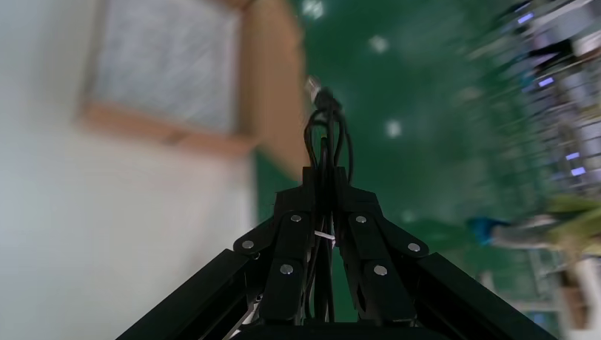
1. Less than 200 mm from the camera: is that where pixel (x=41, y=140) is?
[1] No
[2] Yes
1
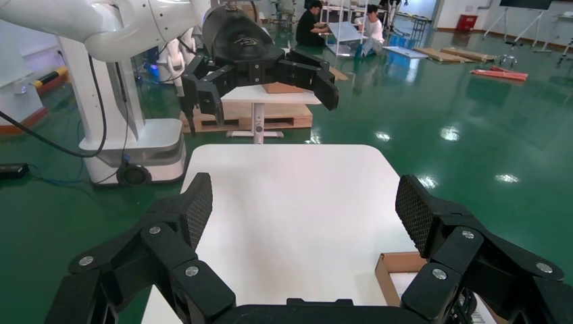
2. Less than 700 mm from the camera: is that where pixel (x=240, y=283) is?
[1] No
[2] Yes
2
